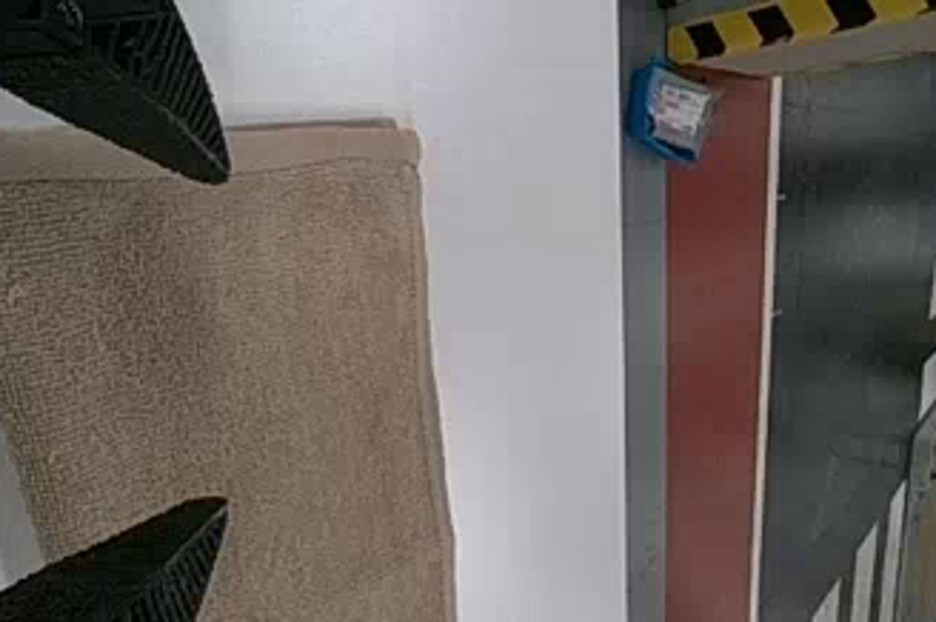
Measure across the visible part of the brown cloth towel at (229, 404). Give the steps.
True size: about 16.8 cm
Endpoints: (5, 419), (432, 391)
Apparent size = sqrt((432 - 5)^2 + (419 - 391)^2) = 428 px
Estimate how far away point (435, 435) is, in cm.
31.1
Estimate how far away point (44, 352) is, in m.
0.189
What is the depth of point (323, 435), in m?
0.266
